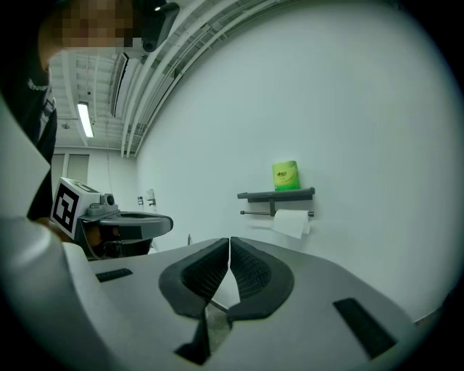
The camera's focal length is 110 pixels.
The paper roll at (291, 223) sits 32.3 cm from the camera.
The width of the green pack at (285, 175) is 8.7 cm.
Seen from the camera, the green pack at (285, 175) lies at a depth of 34.8 cm.
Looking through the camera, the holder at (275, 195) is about 35.9 cm away.
